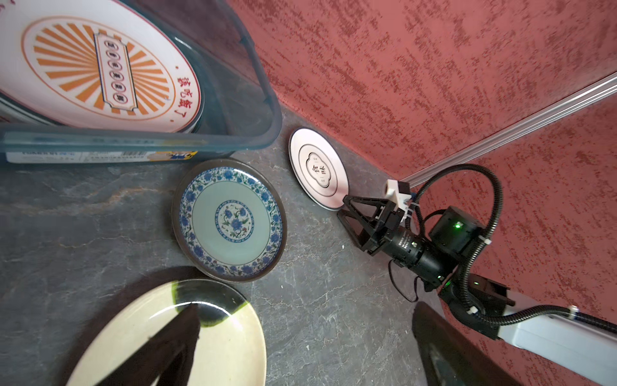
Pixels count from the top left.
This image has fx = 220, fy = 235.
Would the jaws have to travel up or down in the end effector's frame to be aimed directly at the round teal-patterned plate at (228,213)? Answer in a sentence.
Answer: In the end effector's frame, the vertical direction toward the round teal-patterned plate at (228,213) is down.
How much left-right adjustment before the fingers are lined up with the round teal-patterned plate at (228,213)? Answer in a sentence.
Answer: The sideways correction needed to align the end effector with the round teal-patterned plate at (228,213) is 0.097 meters to the left.
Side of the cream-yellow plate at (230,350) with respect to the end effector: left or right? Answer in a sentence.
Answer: To line up with the cream-yellow plate at (230,350), the gripper must shift left.
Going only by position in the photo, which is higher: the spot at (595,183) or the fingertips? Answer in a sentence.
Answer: The spot at (595,183) is higher in the photo.
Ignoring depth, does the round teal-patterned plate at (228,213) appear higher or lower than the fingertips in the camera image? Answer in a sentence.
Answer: The round teal-patterned plate at (228,213) is higher in the camera image.
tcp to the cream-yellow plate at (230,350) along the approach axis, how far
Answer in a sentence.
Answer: Measured along the approach axis, the fingertips are short of the cream-yellow plate at (230,350) by 0.070 meters.
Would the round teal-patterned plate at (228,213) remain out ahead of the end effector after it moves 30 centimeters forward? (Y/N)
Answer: N
